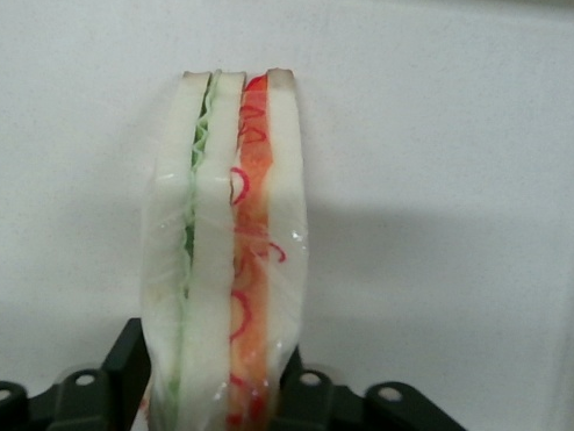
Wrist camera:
Report the distance the tray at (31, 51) lies ahead of the fingertips along the gripper's heading. A rough figure will do. Don't use digits. Answer: Four centimetres
what in-plane offset gets the end effector aligned with the tray in the wrist cam view
A rough figure will do. Don't use digits. Answer: Left: eight centimetres / up: eleven centimetres
